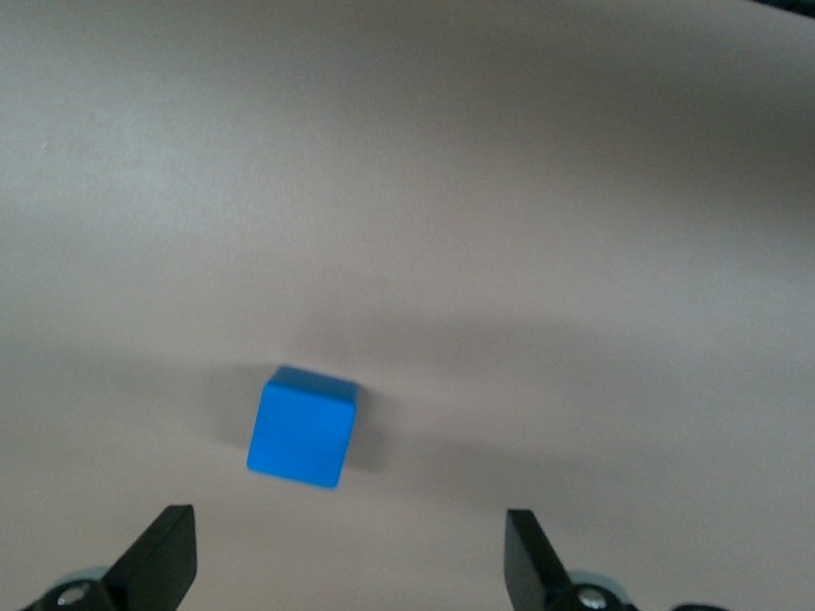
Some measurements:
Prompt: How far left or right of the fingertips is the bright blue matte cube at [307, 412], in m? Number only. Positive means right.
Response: -0.032

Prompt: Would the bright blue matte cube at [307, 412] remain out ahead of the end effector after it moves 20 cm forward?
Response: no

